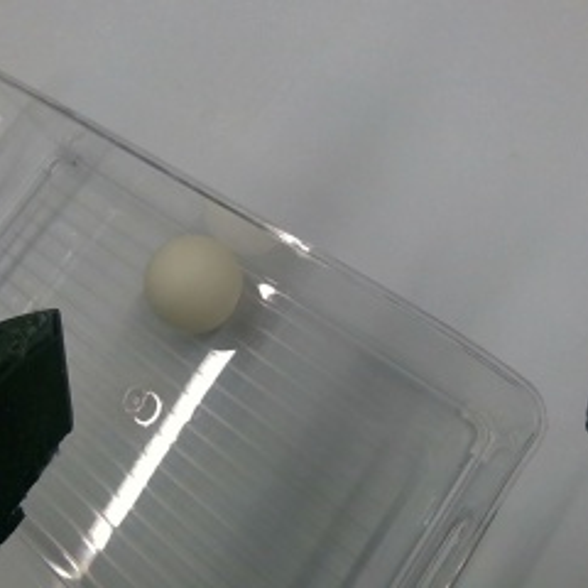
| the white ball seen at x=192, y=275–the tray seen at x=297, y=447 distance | 8.4 centimetres |
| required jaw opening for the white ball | 4.1 centimetres |
